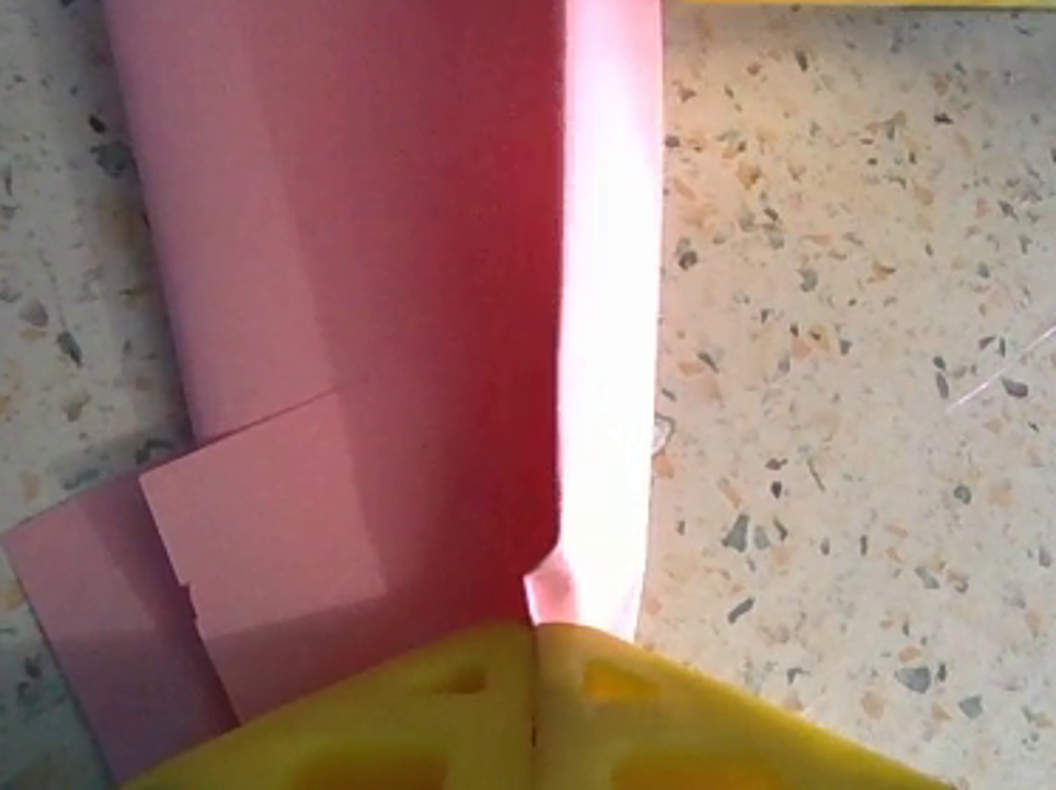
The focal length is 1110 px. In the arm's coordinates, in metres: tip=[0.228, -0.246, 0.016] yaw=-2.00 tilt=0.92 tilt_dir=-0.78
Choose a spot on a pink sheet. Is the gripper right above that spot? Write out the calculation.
Pink sheet: pixel (383, 29)
Spot straight below the gripper: (501, 690)
Error right in the image ≈ -0.016 m
Error up in the image ≈ 0.061 m
Image right, in the arm's axes = (cos(yaw), sin(yaw)) = (cos(-2.00), sin(-2.00)) = (-0.416, -0.909)
Image up, in the arm's axes = (-sin(yaw), cos(yaw)) = (0.909, -0.416)
Move = error right * image right + error up * image up = -0.016 * (-0.416, -0.909) + 0.061 * (0.909, -0.416) = (0.062, -0.011) m
New position = tip + move = (0.228, -0.246) + (0.062, -0.011) = (0.290, -0.257) m
Length of the move = sqrt(0.062^2 + (-0.011)^2) = 0.063 m
Lined up (within 0.02 m)? 0.063 >= 0.02, so no
